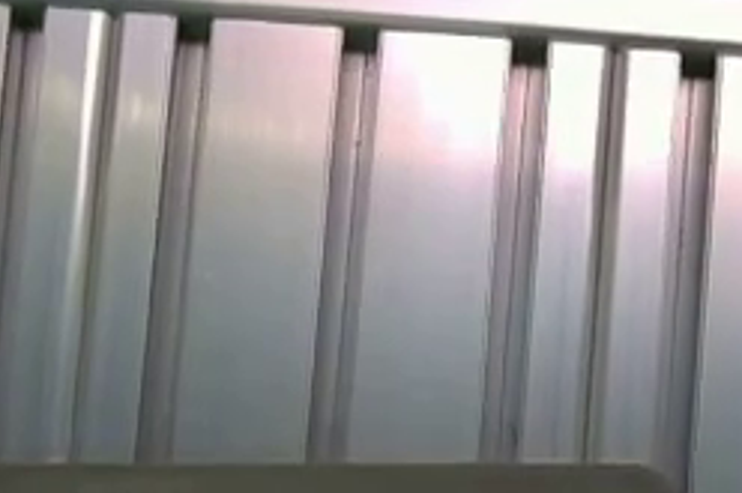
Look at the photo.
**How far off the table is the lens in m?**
0.274

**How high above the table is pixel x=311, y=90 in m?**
0.000

